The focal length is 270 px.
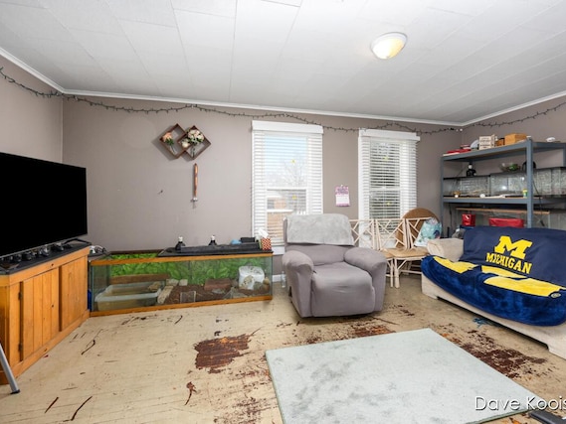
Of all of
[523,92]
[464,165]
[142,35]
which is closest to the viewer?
[142,35]

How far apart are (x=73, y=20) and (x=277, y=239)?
2977 millimetres

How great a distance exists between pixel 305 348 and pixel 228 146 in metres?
2.66

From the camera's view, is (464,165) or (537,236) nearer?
(537,236)

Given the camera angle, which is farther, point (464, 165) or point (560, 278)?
point (464, 165)

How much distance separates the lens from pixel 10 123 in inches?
97.0

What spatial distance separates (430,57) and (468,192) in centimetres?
262

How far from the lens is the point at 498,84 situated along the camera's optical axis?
3.02 metres

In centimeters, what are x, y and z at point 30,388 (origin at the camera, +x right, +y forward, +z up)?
(-161, 172, -113)

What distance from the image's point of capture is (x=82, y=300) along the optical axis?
2627 millimetres

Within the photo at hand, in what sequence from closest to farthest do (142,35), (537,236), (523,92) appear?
1. (142,35)
2. (537,236)
3. (523,92)

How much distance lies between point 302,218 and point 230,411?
2.18 meters

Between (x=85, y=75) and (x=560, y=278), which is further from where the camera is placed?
(x=85, y=75)

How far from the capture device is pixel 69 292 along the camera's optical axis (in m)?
2.40

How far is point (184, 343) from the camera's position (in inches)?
88.7

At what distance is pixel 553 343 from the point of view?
2.03 meters

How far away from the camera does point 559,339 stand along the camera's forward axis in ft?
6.54

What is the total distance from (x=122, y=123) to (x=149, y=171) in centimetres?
65

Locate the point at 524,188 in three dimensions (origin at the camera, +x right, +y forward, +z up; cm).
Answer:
(308, 340, 30)

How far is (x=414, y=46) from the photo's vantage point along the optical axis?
2.26m

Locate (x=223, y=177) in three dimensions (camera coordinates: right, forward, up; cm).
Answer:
(-81, 365, 47)

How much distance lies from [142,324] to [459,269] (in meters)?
3.24

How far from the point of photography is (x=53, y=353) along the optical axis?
6.89 ft
